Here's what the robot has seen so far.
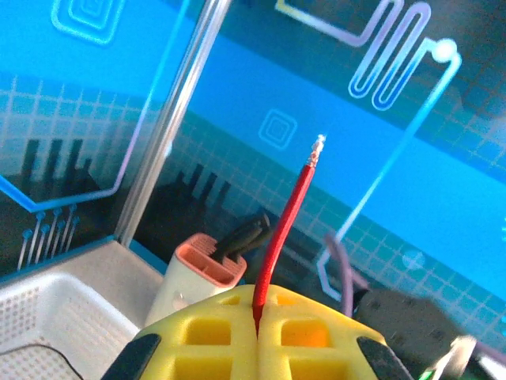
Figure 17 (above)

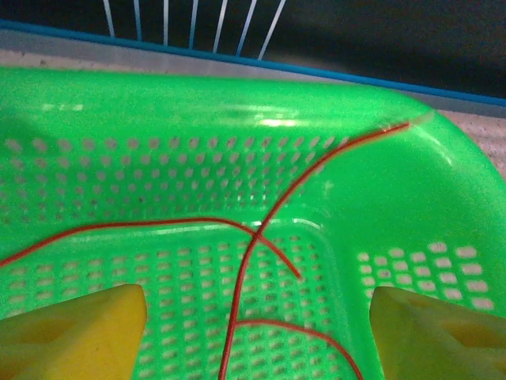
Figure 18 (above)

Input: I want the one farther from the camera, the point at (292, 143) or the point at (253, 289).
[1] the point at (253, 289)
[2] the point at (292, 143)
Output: [1]
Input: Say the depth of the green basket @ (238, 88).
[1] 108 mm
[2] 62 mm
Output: [1]
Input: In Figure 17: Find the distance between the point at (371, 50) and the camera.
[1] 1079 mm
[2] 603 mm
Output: [2]
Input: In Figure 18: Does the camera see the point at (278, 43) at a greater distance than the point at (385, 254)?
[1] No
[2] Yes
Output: [2]
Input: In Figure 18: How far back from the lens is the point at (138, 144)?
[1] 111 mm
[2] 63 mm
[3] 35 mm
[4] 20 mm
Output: [1]
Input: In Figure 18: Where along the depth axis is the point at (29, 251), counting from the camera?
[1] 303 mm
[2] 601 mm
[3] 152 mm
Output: [3]
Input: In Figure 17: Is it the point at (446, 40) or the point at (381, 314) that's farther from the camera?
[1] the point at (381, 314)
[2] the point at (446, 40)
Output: [2]
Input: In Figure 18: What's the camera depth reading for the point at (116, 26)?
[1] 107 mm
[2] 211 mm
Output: [2]
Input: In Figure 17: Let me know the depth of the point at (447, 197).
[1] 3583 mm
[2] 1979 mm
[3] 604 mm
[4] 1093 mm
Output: [3]
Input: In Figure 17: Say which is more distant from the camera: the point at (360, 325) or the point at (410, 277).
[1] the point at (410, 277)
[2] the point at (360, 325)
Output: [1]
